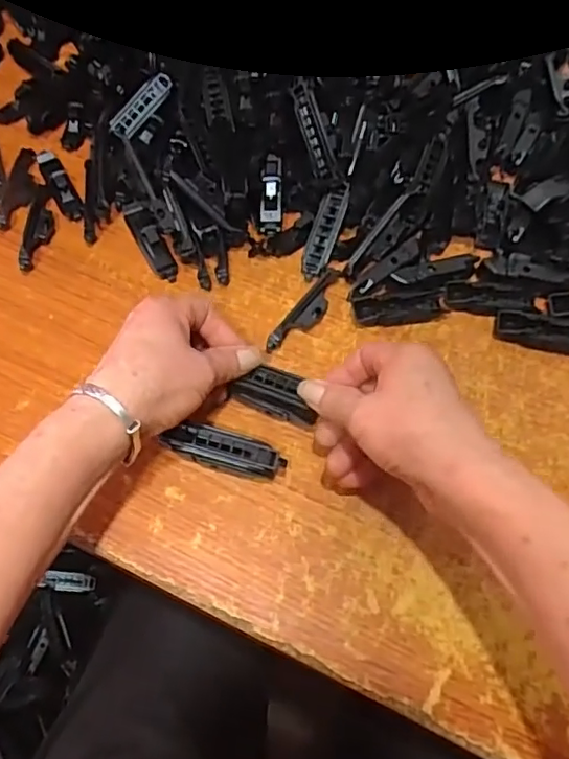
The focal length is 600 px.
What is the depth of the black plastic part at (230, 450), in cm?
39.4
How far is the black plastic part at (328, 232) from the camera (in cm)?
45.9
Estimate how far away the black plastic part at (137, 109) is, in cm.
50.0
